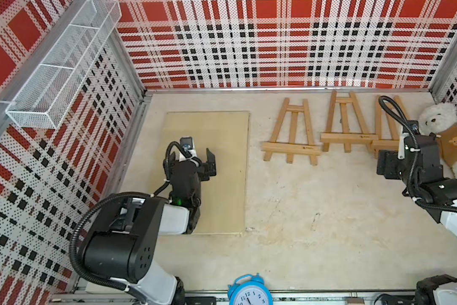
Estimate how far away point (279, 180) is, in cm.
98.7
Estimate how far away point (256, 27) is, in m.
1.070
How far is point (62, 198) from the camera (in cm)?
82.7
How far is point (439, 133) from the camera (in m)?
1.013
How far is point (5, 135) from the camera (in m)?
0.653
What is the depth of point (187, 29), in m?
1.066
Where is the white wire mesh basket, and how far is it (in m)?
(45, 94), 0.707 m
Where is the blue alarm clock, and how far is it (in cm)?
(250, 298), 75.0 cm
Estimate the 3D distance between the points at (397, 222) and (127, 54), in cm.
106.8
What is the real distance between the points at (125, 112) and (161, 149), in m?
0.259
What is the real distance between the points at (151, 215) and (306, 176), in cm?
58.1
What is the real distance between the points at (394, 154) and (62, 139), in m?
0.860
